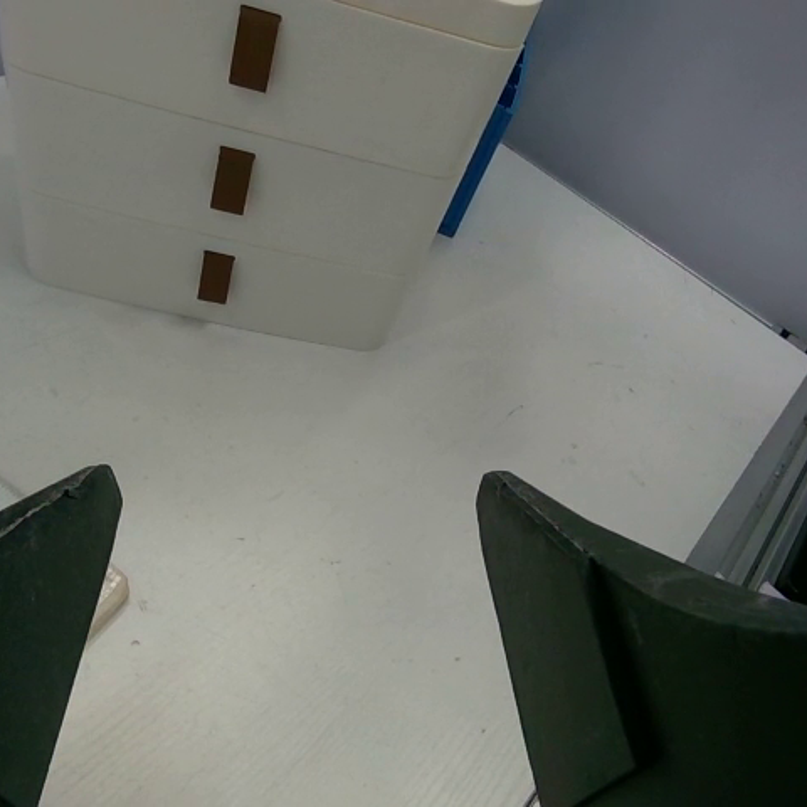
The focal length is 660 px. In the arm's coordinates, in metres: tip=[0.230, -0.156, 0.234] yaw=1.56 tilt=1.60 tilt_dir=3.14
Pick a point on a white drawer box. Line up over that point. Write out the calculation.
White drawer box: at (98, 150)
Where the gripper would land: (196, 742)
Error right in the image ≈ -0.104 m
Error up in the image ≈ 0.276 m
Image right, in the arm's axes = (cos(yaw), sin(yaw)) = (cos(1.56), sin(1.56)) = (0.011, 1.000)
Image up, in the arm's axes = (-sin(yaw), cos(yaw)) = (-1.000, 0.011)
Move = error right × image right + error up × image up = -0.104 × (0.011, 1.000) + 0.276 × (-1.000, 0.011) = (-0.277, -0.101) m
New position = tip + move = (0.230, -0.156) + (-0.277, -0.101) = (-0.047, -0.257) m
Distance to move = √((-0.277)² + (-0.101)²) = 0.295 m
Lined up to begin with (within 0.02 m)? 0.295 ≥ 0.02, so no
